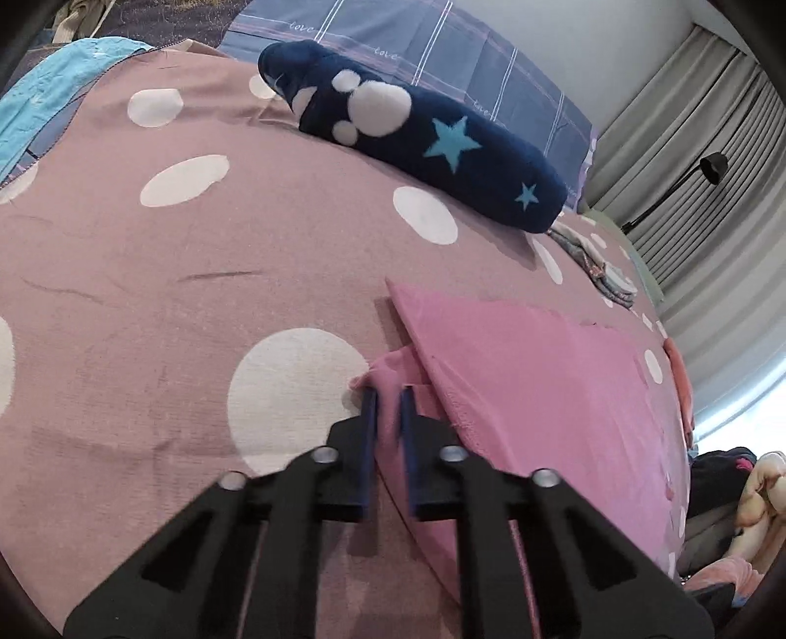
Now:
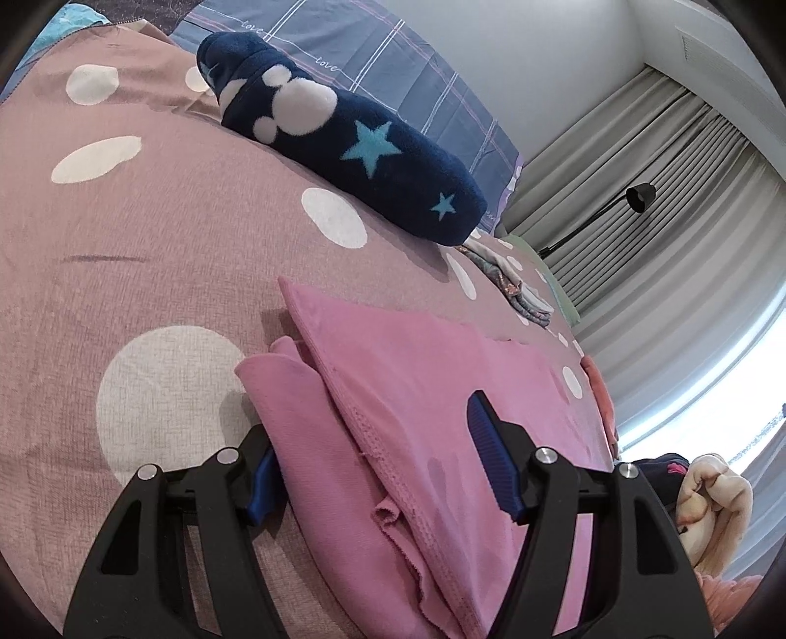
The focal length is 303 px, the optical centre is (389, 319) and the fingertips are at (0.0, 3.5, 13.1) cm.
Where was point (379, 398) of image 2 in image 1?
[472, 384]
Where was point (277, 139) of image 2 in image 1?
[358, 141]
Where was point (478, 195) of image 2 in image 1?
[558, 184]
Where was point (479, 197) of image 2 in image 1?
[560, 185]
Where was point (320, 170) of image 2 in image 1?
[405, 166]
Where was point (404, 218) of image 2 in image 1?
[491, 209]
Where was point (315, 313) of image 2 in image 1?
[418, 309]
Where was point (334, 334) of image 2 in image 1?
[435, 326]
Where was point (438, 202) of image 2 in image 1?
[522, 193]
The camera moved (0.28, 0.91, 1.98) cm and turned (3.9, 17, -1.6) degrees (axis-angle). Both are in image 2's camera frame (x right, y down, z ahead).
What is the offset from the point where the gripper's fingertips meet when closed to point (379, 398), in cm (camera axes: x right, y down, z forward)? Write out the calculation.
Same point in image 1: (472, 384)
Lens distortion: small
With the camera's turn undone = (472, 384) rotated by (-3.9, -17, 1.6) degrees = (379, 404)
Disparity in y = 404 - 398 = 6 px, too small to triangulate
Depth by eye: about 11.8 cm
Right of the camera = (x - centre x) * depth / focal length = (379 - 389) * 11.8 / 303 = -0.4 cm
Down from the camera = (y - centre y) * depth / focal length = (398 - 319) * 11.8 / 303 = 3.1 cm
Offset = (right, down, depth) - fingertips = (-0.4, 3.1, 11.8) - (0.0, 3.5, 13.1) = (-0.4, -0.4, -1.3) cm
Would closing now pinch that exact spot? yes
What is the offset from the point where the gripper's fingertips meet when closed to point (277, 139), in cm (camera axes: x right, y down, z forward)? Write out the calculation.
Same point in image 1: (358, 141)
Lens distortion: too large to triangulate
Depth by eye: about 23.8 cm
Right of the camera: about -10.7 cm
Down from the camera: about -17.2 cm
Offset = (right, down, depth) - fingertips = (-10.7, -17.2, 23.8) - (0.0, 3.5, 13.1) = (-10.7, -20.7, 10.7) cm
Would closing now pinch that exact spot? no
